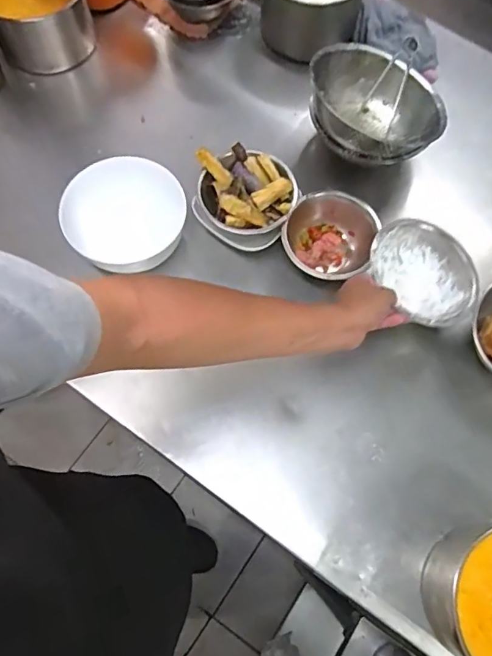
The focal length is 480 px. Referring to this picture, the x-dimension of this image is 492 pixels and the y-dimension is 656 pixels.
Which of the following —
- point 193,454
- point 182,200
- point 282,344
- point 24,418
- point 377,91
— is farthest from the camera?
point 24,418

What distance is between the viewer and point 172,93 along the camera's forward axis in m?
0.935

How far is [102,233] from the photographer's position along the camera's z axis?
729 millimetres

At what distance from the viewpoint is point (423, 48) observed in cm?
95.0

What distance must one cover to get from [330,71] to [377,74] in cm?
8.7

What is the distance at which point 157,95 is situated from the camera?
0.931 metres

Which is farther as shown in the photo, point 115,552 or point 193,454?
point 115,552

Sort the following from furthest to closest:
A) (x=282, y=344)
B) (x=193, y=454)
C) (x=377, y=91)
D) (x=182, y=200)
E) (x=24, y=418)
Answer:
(x=24, y=418) > (x=377, y=91) > (x=182, y=200) > (x=193, y=454) > (x=282, y=344)

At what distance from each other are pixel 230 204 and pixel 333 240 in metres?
0.183

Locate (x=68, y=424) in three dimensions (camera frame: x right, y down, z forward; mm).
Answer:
(-560, 313, 1537)

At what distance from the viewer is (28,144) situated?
35.86 inches

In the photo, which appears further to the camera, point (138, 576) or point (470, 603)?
point (138, 576)

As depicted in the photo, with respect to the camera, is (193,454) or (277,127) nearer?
(193,454)

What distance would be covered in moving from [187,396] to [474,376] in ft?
1.521

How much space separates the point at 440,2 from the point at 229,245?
19.32 inches

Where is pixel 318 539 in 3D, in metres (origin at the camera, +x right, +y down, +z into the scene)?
(0.102, 0.298, 0.654)

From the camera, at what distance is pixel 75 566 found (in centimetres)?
73.1

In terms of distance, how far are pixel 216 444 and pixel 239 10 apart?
87.6 centimetres

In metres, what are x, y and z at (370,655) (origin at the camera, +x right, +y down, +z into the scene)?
(0.184, 0.482, 0.674)

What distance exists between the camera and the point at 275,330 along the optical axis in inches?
20.11

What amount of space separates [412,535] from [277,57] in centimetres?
88.8

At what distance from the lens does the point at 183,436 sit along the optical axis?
0.698 metres

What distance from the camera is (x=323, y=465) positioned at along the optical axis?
69.3cm
